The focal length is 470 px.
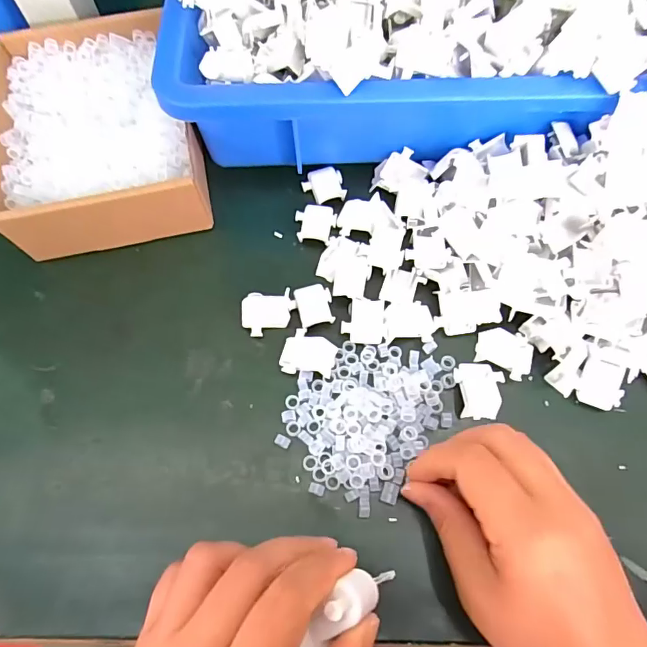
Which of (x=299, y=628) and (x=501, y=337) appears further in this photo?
(x=501, y=337)

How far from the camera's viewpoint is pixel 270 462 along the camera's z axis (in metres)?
0.282

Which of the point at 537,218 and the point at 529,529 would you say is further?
the point at 537,218

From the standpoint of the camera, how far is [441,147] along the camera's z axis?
0.338 meters

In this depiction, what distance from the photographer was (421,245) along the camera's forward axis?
319mm

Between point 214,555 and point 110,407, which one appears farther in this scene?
point 110,407

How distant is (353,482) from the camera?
0.877ft

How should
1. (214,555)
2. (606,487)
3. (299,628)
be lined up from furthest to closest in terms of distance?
(606,487)
(214,555)
(299,628)

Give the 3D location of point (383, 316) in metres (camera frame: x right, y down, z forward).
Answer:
(0.038, -0.004, 0.305)

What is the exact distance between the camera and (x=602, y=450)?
28.2 cm

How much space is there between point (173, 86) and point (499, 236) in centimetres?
22.4

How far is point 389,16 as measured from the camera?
0.982 ft

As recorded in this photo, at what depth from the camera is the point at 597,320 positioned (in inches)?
11.54

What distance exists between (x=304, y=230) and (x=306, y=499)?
17.8cm

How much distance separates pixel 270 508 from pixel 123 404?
0.114 metres

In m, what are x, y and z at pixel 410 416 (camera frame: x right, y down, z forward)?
(0.051, 0.055, 0.278)

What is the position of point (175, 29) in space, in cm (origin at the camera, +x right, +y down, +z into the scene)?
(-9.5, -18.9, 30.5)

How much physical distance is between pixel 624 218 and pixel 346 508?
239mm

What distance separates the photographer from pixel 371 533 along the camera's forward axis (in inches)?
10.47

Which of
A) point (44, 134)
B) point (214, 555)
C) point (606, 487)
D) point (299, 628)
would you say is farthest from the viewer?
point (44, 134)

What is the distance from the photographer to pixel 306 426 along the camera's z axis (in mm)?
285

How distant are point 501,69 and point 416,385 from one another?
0.653ft

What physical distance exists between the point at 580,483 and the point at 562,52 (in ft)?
0.832
